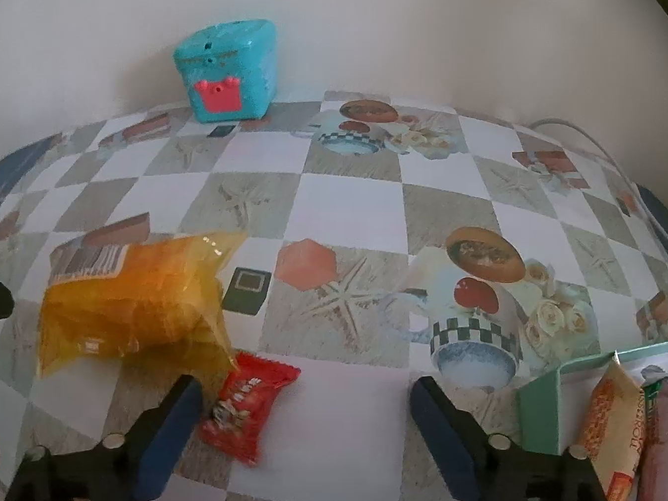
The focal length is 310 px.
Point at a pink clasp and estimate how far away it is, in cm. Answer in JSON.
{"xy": [220, 98], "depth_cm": 21.9}
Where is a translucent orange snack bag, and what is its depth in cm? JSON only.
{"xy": [134, 302], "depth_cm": 9.9}
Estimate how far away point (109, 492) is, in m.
0.048
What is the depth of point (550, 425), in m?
0.079
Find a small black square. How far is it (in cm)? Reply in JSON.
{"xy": [247, 290], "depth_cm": 14.6}
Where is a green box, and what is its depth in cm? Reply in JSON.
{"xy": [542, 406], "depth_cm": 8.8}
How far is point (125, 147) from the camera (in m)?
0.241
